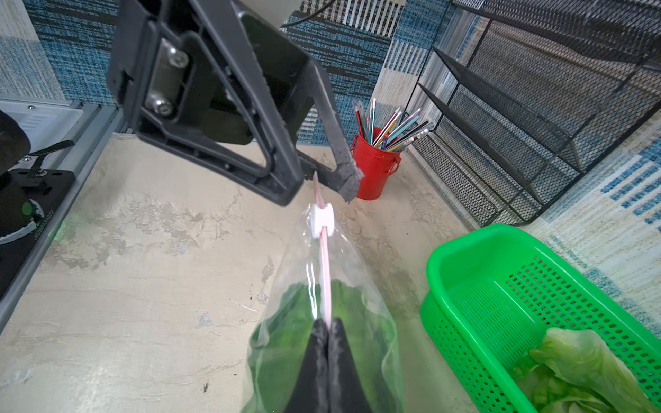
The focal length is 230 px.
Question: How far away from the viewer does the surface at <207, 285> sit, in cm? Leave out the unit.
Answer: 30.2

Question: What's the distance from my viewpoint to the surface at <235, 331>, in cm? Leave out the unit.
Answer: 27.5

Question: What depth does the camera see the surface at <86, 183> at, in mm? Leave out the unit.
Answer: 354

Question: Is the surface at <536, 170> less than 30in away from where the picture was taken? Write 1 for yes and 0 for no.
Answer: 1

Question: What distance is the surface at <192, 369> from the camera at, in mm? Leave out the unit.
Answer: 241

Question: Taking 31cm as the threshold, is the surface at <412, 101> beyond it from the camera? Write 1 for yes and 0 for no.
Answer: 1

